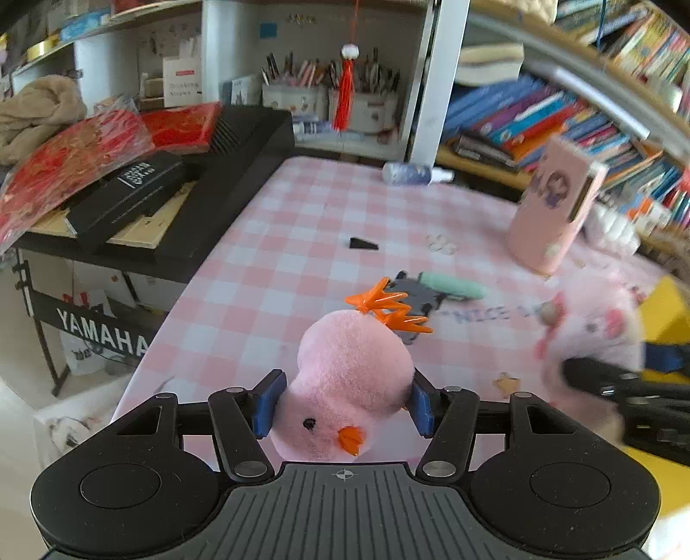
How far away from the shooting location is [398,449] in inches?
7.87

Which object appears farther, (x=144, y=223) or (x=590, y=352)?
(x=144, y=223)

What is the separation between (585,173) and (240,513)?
15.22 inches

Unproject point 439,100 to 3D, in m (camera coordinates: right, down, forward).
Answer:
(0.140, -0.298, 0.406)

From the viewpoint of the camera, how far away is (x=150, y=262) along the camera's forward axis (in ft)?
0.998

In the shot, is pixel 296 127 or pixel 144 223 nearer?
pixel 144 223

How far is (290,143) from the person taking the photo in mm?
506

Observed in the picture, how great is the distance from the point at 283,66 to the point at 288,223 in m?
0.475

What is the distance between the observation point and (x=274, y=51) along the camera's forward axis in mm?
598

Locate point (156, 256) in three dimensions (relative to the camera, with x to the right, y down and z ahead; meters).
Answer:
(-0.200, -0.044, 0.295)

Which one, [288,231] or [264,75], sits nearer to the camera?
[288,231]

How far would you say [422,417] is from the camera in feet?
0.338

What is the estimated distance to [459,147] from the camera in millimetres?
491

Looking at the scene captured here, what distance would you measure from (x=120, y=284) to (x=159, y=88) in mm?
660

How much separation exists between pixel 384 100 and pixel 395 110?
36mm

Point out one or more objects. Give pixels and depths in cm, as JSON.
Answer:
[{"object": "black keyboard", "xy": [193, 189], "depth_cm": 34.3}, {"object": "pig", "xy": [591, 341], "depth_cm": 13.0}, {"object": "pink checked table", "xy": [302, 232], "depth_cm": 35.2}, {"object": "mint green tube", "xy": [453, 288], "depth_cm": 29.4}, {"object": "pink plush chick", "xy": [349, 380], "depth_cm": 11.6}]

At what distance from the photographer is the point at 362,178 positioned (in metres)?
0.467

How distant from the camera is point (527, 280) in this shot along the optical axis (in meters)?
0.349
